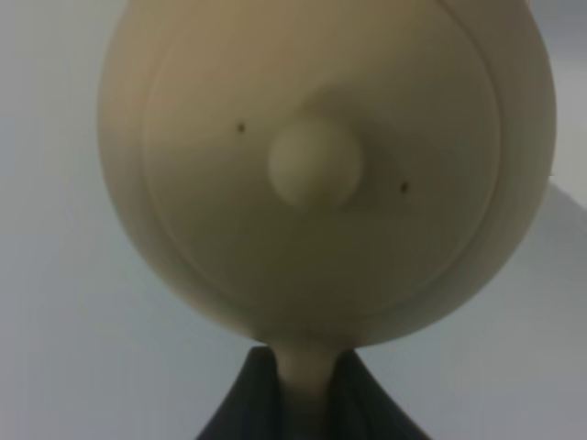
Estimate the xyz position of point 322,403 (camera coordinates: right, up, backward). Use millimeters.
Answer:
(5, -33, -99)

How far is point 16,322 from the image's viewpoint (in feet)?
0.756

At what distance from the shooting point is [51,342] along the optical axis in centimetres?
23.2

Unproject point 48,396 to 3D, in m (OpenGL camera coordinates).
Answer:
(-0.101, -0.074, -0.234)

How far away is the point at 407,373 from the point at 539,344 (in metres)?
0.056

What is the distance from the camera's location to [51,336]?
0.232 metres

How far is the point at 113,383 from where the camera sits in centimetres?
23.7

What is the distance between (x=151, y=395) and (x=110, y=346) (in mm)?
27

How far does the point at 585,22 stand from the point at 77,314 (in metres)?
0.224

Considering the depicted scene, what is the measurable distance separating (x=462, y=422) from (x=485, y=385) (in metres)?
0.018

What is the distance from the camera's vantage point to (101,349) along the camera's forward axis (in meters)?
0.234

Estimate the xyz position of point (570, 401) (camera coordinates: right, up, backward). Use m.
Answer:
(0.117, -0.078, -0.237)

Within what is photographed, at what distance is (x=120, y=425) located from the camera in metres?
0.238

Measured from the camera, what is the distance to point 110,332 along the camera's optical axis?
23.3 centimetres

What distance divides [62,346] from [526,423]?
0.196m

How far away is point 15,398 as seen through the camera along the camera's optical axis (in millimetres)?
233

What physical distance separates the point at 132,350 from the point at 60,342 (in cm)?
2.9

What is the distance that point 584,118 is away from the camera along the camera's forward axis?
0.678 ft
